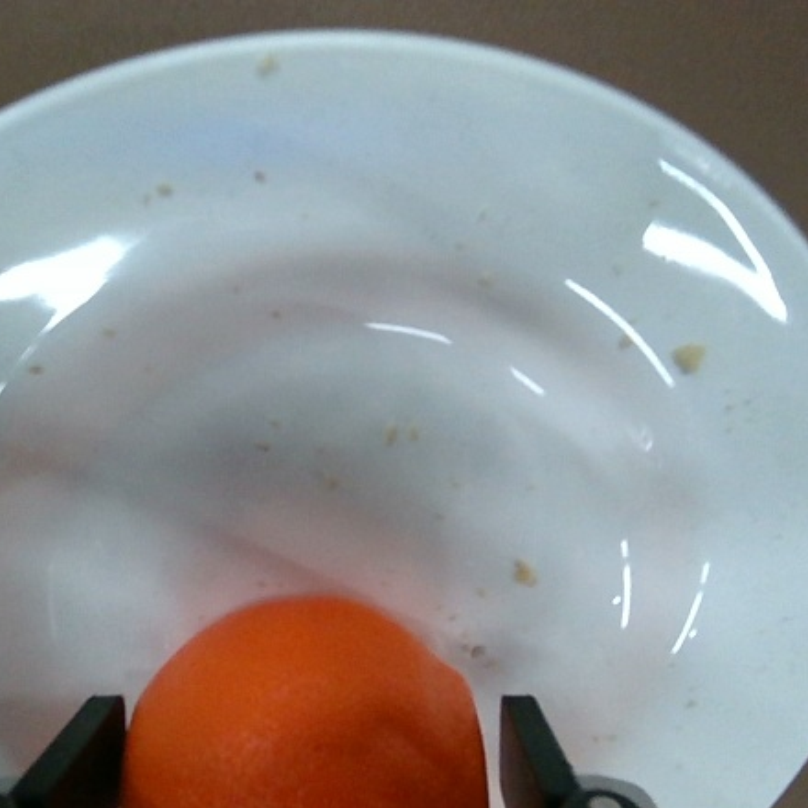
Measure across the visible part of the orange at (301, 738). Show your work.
Physical size ≈ 6.6 cm
Edges: (127, 738), (480, 738)
Apparent size = 480 - 127 = 353 px
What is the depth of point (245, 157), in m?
0.118
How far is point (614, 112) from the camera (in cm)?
11.6
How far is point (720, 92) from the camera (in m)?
0.136
